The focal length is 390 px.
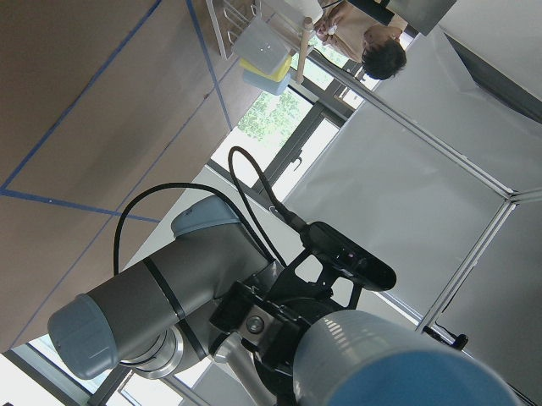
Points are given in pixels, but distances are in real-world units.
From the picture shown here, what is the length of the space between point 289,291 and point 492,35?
2906 mm

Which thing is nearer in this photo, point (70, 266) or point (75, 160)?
point (75, 160)

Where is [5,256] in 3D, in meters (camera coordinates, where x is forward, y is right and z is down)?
(0.647, -0.439, 0.085)

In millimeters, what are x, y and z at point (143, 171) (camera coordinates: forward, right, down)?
(919, -298, -79)

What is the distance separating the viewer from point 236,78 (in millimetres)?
1065

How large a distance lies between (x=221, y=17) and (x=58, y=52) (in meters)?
0.379

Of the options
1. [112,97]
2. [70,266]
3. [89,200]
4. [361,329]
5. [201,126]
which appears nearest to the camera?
[361,329]

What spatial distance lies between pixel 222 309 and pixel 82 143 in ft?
1.632

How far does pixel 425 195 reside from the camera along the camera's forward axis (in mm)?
2688

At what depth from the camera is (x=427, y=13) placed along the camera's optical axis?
1.078 m

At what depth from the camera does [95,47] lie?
514 millimetres

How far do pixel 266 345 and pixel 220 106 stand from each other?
943 millimetres

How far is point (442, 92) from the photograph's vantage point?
2903 mm

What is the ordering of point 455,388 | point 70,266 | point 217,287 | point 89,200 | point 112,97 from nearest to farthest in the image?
point 455,388 < point 217,287 < point 112,97 < point 89,200 < point 70,266

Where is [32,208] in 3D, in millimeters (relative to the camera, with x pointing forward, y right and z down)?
(627, -381, 5)

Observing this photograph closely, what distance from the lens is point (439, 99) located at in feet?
9.518

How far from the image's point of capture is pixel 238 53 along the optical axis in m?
0.697

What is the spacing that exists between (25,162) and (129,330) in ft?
1.001

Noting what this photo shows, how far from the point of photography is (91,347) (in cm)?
38.5

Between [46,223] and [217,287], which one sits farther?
[46,223]

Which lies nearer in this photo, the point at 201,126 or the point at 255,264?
the point at 255,264

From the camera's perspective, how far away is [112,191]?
84.3 centimetres

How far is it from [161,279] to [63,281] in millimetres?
636
